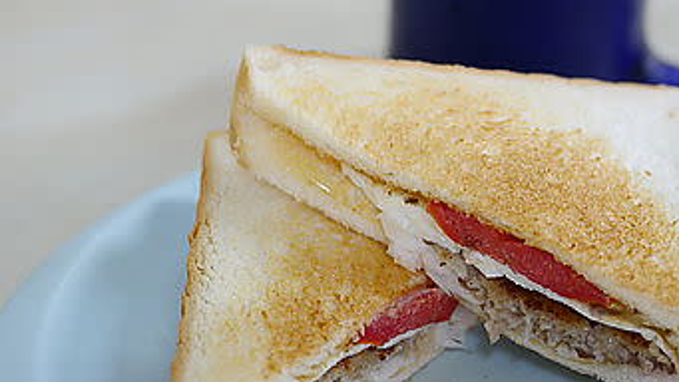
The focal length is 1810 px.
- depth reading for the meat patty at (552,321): 16.8 inches
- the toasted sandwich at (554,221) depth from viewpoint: 17.0 inches
